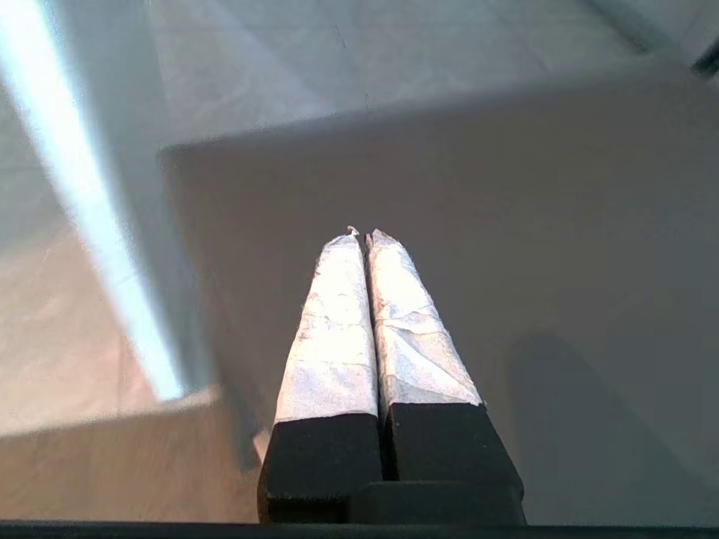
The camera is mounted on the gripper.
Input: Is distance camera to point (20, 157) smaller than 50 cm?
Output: no
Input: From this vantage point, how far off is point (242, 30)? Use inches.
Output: 59.2 in
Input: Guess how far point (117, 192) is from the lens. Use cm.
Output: 41.9 cm
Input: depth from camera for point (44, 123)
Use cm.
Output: 33.9 cm
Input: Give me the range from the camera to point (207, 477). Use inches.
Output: 27.6 in
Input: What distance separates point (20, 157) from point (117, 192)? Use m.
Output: 0.843 m
